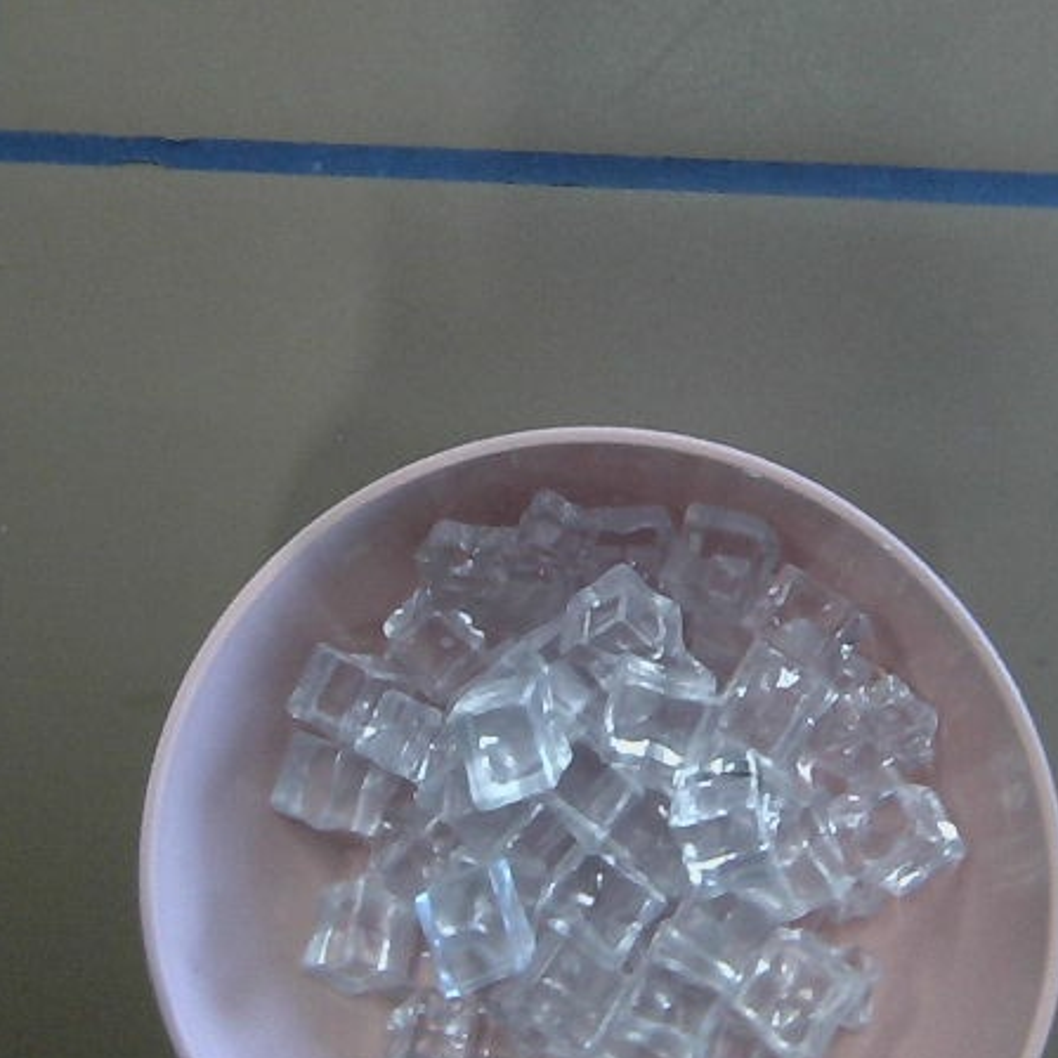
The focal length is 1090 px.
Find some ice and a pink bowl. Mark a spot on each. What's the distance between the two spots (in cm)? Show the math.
Ice: at (362, 948), depth ≈ 29.1 cm
Pink bowl: at (969, 952), depth ≈ 26.2 cm
Offset in the image plane ≈ 15.2 cm
Depth offset = 29.1 - 26.2 = 2.9 cm
Distance = sqrt(offset in the image plane^2 + depth offset^2) = sqrt(15.2^2 + 2.9^2) = 15.5 cm
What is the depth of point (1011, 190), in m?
0.322
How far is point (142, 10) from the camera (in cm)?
34.1
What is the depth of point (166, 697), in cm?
34.6
